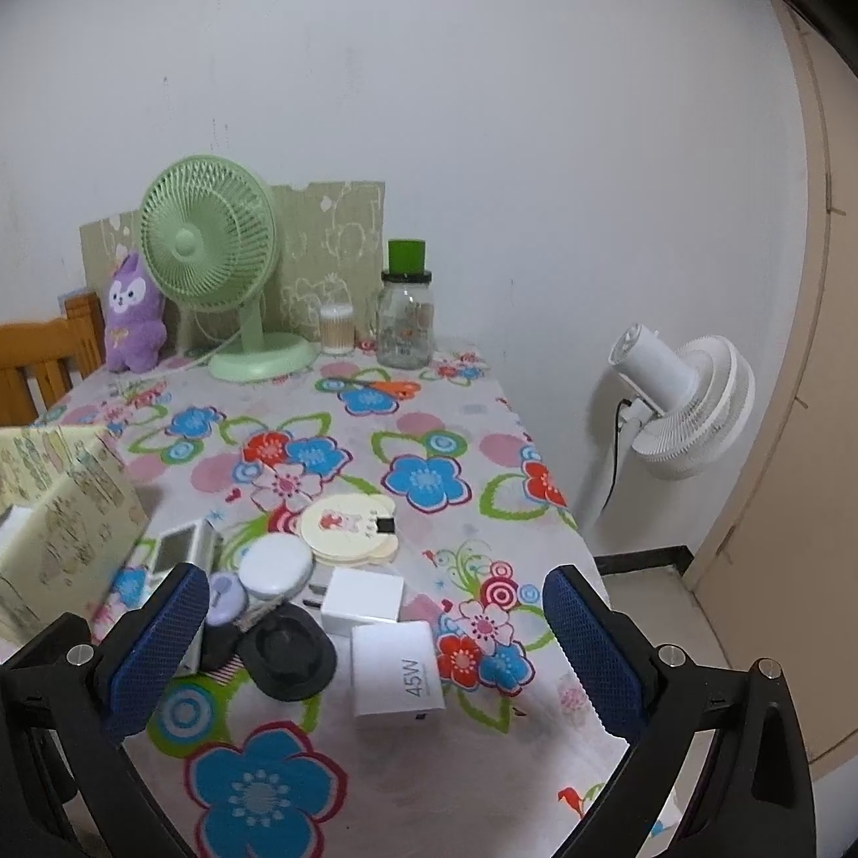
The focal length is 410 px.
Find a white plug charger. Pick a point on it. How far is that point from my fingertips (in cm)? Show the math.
Where the fingertips would meet: at (378, 564), depth ≈ 12.9 cm
White plug charger: at (363, 598), depth ≈ 23.0 cm
Forward = object depth - fingertip depth = 23.0 - 12.9 = 10.1 cm
Right of the fingertips ≈ -0.8 cm
Down from the fingertips ≈ 5.0 cm
Distance = sqrt(forward^2 + right^2 + down^2) = sqrt(10.1^2 + (-0.8)^2 + 5.0^2) = 11.3 cm
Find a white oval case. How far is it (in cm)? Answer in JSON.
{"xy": [276, 565], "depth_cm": 25.9}
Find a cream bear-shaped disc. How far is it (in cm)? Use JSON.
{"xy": [349, 532], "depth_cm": 29.6}
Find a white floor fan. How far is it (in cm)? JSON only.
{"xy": [681, 402], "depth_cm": 53.6}
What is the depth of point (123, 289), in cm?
56.1
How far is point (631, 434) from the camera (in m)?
0.622
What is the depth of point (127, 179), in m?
0.511
